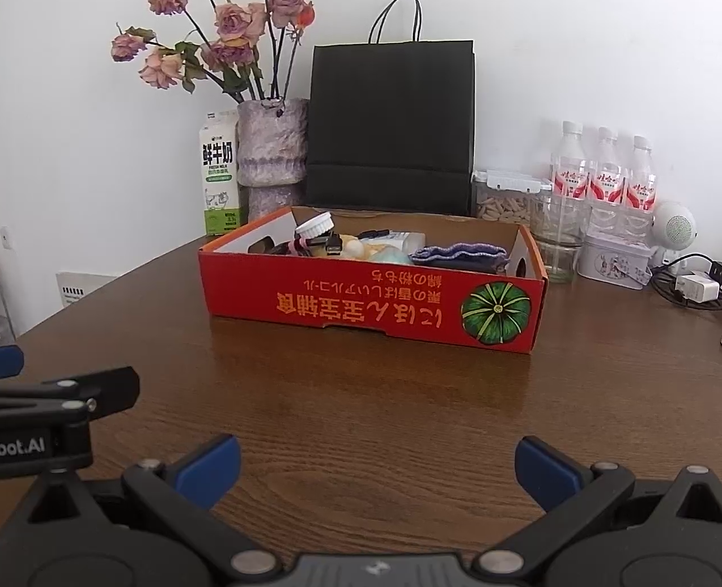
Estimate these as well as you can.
Checking: how far is the spot at pixel (x=442, y=54) from my camera right now? Roughly is fine. Tell me briefly.
=> 520 millimetres from the camera.
Does the spot at pixel (x=183, y=391) lie beyond 200 millimetres of the camera? (yes/no)
=> yes
Estimate the distance from the camera to the spot at pixel (x=80, y=123). Roughly is fine. Answer in a sentence.
=> Its depth is about 894 millimetres.
Out of the spot at pixel (x=89, y=334) and the spot at pixel (x=634, y=258), which one is the farther away? Answer in a sentence.
=> The spot at pixel (x=634, y=258), it's more distant.
Which is further into the scene, the spot at pixel (x=454, y=422) or the spot at pixel (x=268, y=349)? Answer in a sentence.
=> I'd go with the spot at pixel (x=268, y=349).
How distant is the spot at pixel (x=183, y=391) from the spot at pixel (x=442, y=54)? Roughly is fine. Tell me briefly.
=> Roughly 530 millimetres in a straight line.
Distance between the spot at pixel (x=454, y=422) and the spot at pixel (x=80, y=123) please
Roughly is fine. Tell me briefly.
=> Approximately 1181 millimetres.
Next, the distance between the spot at pixel (x=89, y=334) and the spot at pixel (x=268, y=349). Roughly is fine. Answer in a sentence.
=> It comes to 221 millimetres.
